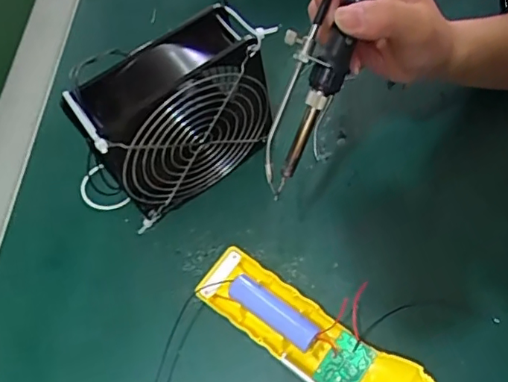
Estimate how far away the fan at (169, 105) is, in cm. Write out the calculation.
Opposite edges: (86, 205), (276, 27)
Actual span ~ 18.2 cm
Apparent span = sqrt((276 - 86)**2 + (205 - 27)**2) = 260 px
Focal length ~ 520 px
Depth = focal length * actual span / apparent span = 520 * 18.2 / 260 = 36.4 cm
